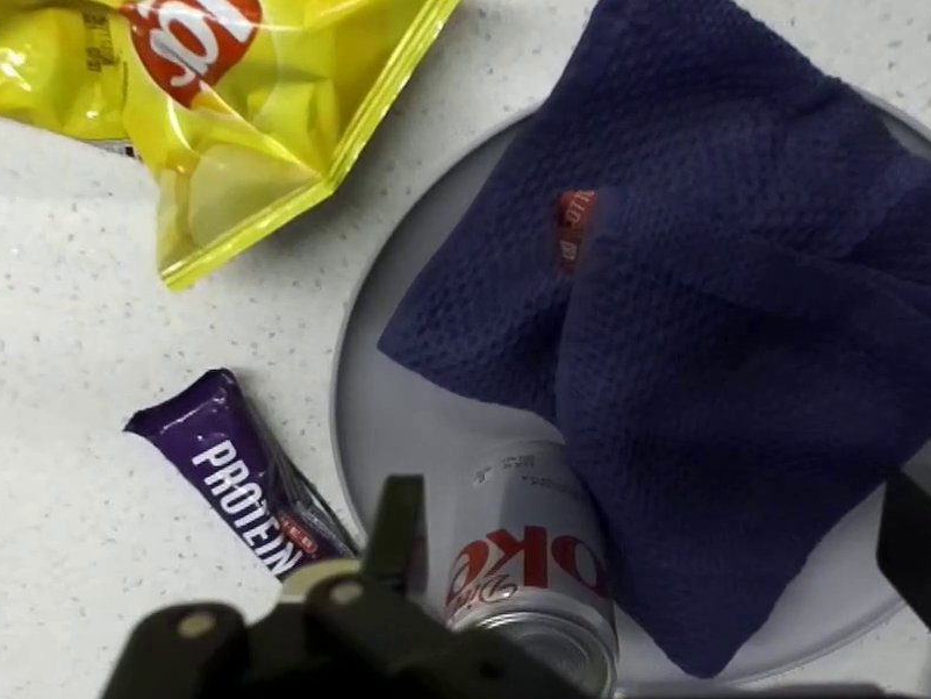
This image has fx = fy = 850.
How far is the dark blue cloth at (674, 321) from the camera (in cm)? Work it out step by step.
True size ≈ 14.6 cm
Opposite edges: (564, 434), (875, 116)
Size in pixels = √((875 - 564)² + (434 - 116)²) = 445 px
Depth = focal length × true size / size in pixels = 850 × 14.6 / 445 = 27.9 cm
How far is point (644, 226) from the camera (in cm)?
25.9
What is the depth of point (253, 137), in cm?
25.1
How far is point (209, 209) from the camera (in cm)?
25.8
